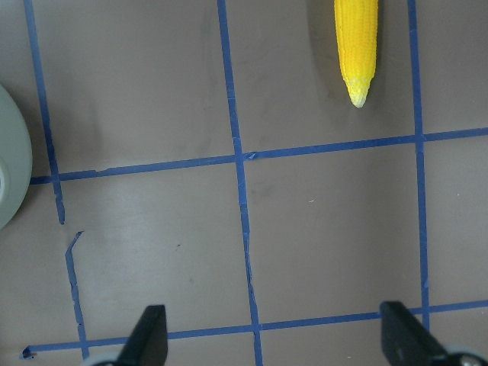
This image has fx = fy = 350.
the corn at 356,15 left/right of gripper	right
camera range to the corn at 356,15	399 mm
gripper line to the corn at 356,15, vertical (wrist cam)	222 mm up
